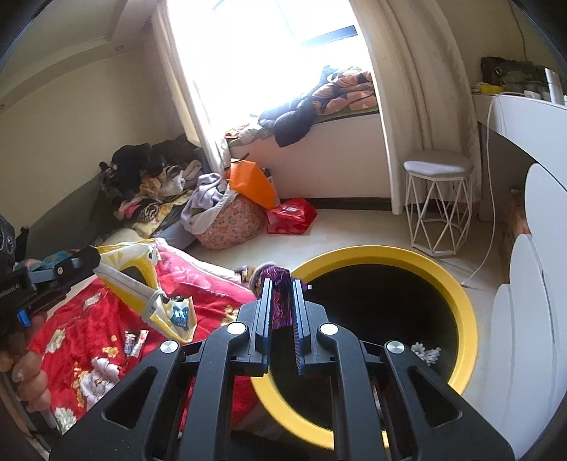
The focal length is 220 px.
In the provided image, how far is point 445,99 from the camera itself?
0.667 meters

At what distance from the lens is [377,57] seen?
666mm

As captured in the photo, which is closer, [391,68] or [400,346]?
[400,346]

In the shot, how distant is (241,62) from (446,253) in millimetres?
2554

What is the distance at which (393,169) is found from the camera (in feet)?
3.050

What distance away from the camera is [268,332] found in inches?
3.06

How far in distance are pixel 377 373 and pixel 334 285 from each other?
25.2 centimetres

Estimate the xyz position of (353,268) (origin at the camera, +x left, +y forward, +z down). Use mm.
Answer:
(-103, 302, 52)

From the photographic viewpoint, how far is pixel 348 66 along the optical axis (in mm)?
1031

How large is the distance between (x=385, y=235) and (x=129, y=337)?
4.044 ft

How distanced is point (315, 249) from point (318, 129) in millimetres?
768

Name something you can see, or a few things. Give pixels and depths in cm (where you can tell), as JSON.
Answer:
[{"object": "yellow wrapper", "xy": [141, 287], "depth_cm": 12.8}, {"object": "red blanket", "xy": [82, 315]}, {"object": "purple wrapper", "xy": [279, 294], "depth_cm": 11.9}, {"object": "yellow bin", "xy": [464, 312]}]

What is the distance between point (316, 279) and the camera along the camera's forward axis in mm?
301

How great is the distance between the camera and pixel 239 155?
180.3 centimetres

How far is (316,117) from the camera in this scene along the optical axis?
1227mm

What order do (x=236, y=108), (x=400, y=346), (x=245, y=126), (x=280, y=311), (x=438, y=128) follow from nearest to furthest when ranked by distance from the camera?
(x=400, y=346) → (x=280, y=311) → (x=438, y=128) → (x=245, y=126) → (x=236, y=108)

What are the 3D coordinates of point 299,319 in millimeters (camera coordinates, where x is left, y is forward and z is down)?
(-7, 84, 35)

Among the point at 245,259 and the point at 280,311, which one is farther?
the point at 245,259
